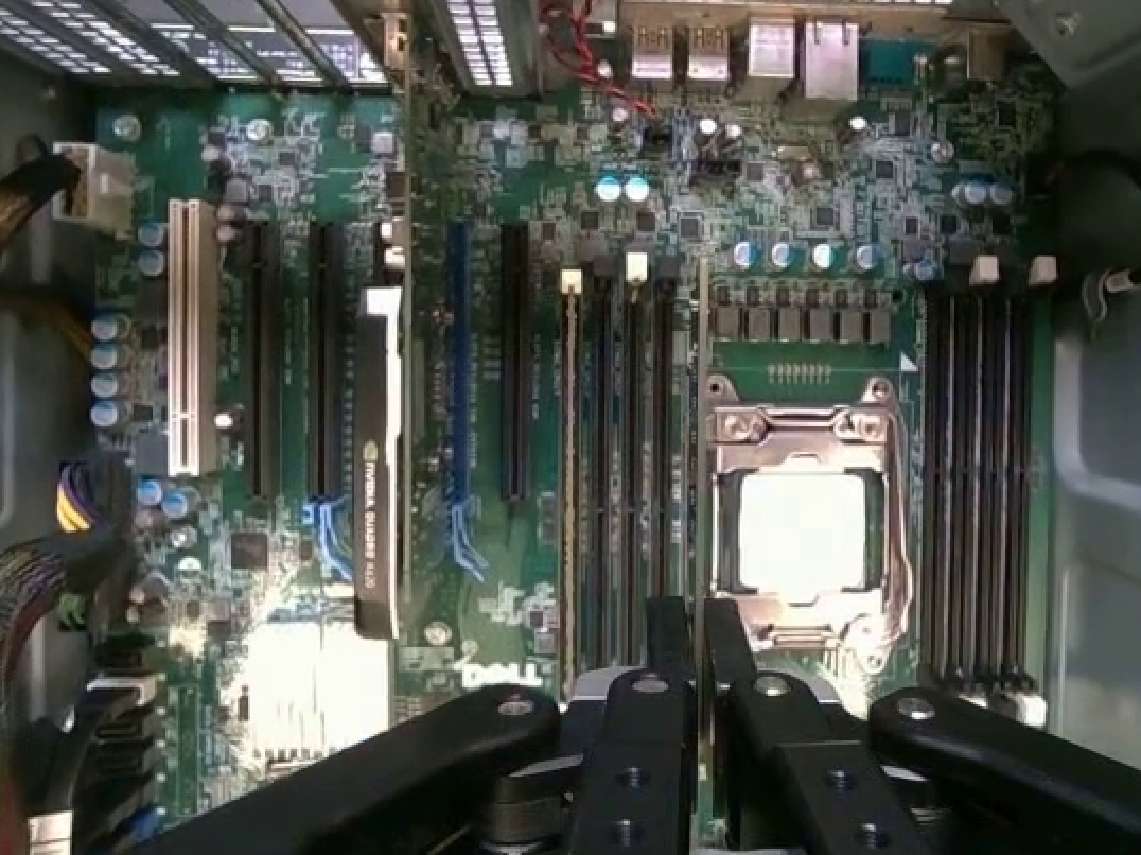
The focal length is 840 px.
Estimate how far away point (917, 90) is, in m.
0.286
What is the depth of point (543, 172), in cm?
27.8
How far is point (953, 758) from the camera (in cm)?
9.3
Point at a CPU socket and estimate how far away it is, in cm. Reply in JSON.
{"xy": [811, 491], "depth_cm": 27.9}
